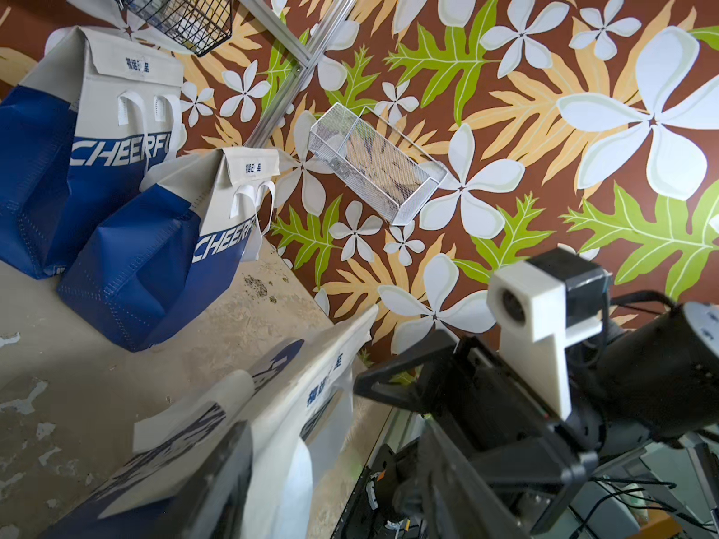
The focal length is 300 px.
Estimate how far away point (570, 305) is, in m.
0.15
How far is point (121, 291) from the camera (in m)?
0.34
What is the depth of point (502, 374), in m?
0.20
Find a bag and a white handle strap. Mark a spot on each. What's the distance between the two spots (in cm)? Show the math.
Bag: at (159, 258), depth ≈ 34.4 cm
White handle strap: at (129, 95), depth ≈ 32.8 cm
Offset across the image ≈ 16.6 cm
Depth offset = 34.4 − 32.8 = 1.6 cm
Distance = √(offset across the image² + depth offset²) = √(16.6² + 1.6²) = 16.7 cm
